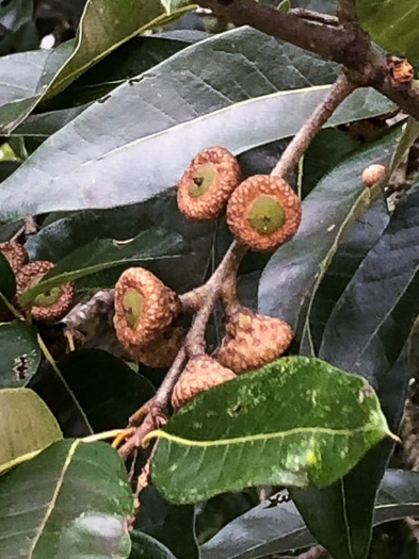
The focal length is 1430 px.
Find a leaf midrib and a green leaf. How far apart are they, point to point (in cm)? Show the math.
Leaf midrib: at (263, 436), depth ~ 26.0 cm
Green leaf: at (268, 431), depth ~ 26.0 cm
Difference in the image plane ~ 0.1 cm
Depth difference = 26.0 - 26.0 = 0.0 cm
Distance = sqrt(difference in the image plane**2 + depth difference**2) = sqrt(0.1**2 + 0.0**2) = 0.1 cm
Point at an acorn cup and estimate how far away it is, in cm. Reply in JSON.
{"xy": [142, 308], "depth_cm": 30.4}
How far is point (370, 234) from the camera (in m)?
0.36
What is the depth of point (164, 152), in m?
0.35
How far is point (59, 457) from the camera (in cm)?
28.1
